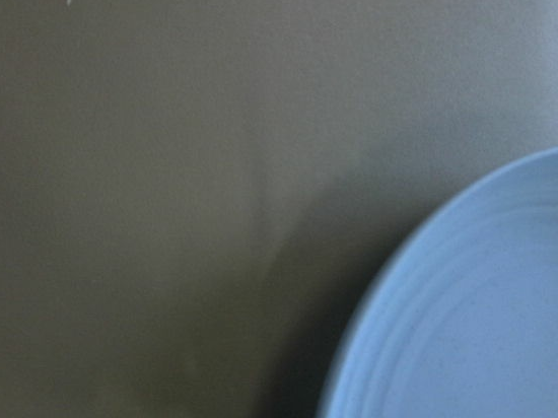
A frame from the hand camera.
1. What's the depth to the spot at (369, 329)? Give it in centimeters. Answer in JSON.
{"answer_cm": 16}
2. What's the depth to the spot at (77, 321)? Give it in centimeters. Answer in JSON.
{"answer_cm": 14}
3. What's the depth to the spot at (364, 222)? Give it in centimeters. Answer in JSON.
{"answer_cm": 17}
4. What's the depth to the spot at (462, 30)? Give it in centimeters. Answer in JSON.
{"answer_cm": 18}
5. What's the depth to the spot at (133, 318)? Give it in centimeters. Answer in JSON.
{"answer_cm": 14}
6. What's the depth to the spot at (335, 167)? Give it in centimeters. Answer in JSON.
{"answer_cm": 17}
